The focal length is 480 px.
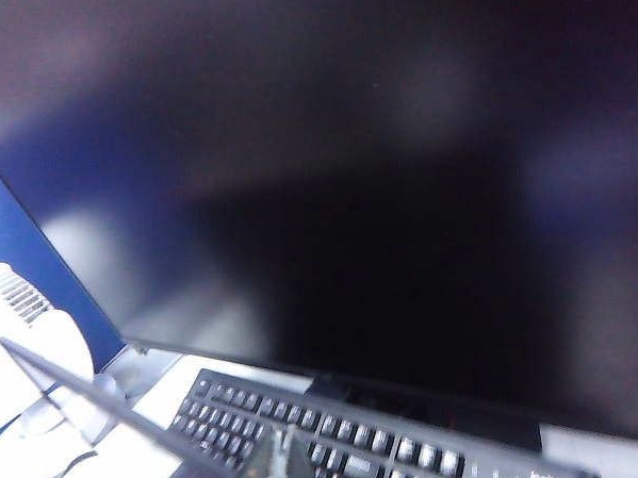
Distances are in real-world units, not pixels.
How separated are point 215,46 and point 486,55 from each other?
133mm

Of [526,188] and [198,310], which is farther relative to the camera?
[198,310]

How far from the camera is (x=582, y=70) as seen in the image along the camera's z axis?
0.554ft

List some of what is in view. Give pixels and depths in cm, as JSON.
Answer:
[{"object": "separate keyboard", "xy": [406, 447], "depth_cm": 40.7}]

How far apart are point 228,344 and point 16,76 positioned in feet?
0.89

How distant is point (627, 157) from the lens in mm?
178

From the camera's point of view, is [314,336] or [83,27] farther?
[314,336]

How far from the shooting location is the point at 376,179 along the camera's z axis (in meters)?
0.24

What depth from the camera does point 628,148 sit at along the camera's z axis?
0.576 ft

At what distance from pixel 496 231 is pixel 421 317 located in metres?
0.09

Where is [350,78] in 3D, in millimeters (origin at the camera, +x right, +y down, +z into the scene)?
(14, -72, 217)

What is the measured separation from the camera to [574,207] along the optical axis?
19.9cm

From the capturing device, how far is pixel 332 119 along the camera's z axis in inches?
9.26

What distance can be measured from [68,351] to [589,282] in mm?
671

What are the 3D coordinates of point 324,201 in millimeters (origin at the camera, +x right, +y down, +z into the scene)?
(3, -21, 272)

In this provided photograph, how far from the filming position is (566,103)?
0.18 metres

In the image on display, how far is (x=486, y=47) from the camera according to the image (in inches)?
7.11

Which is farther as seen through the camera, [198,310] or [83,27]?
[198,310]
